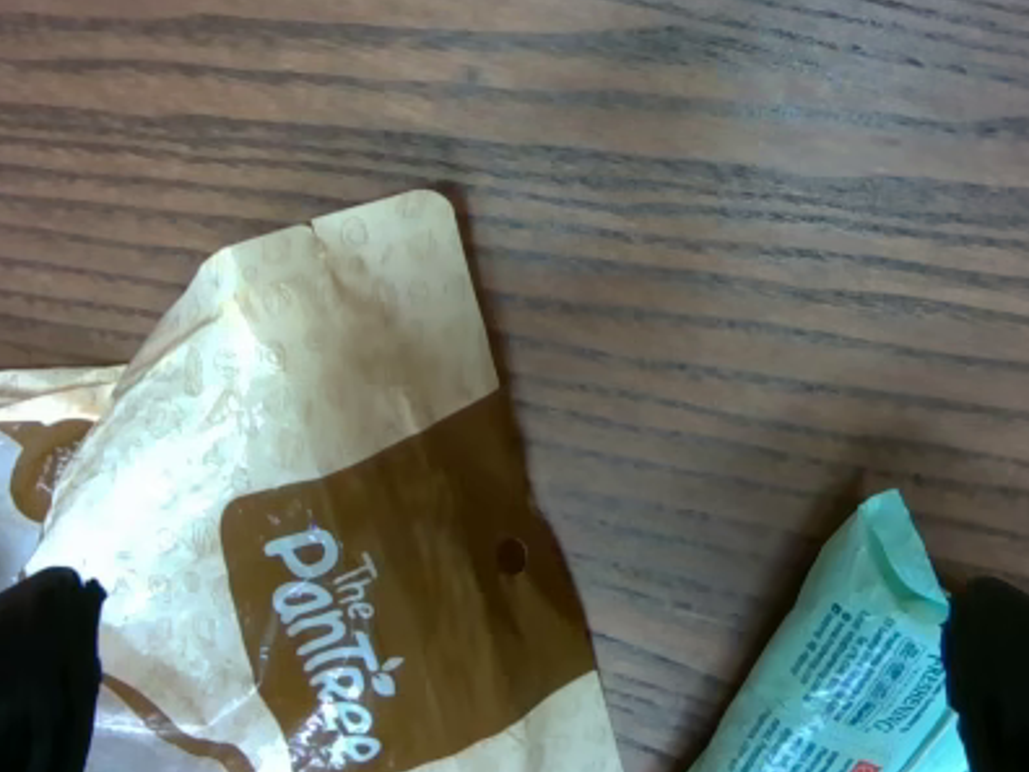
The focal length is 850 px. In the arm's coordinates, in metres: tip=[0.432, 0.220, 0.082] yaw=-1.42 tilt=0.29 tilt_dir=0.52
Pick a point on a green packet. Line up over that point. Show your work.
Green packet: pixel (838, 713)
Spot straight below the gripper: (587, 406)
Offset right in the image ≈ 0.049 m
Offset up in the image ≈ -0.051 m
Image right, in the arm's axes = (cos(yaw), sin(yaw)) = (cos(-1.42), sin(-1.42)) = (0.150, -0.989)
Image up, in the arm's axes = (-sin(yaw), cos(yaw)) = (0.989, 0.150)
Move = offset right × image right + offset up × image up = 0.049 × (0.150, -0.989) + (-0.051) × (0.989, 0.150) = (-0.043, -0.056) m
Goal = tip + move = (0.432, 0.220) + (-0.043, -0.056) = (0.389, 0.164) m
Length of the move = √((-0.043)² + (-0.056)²) = 0.071 m
Already lined up (within 0.02 m)? 0.071 ≥ 0.02, so no
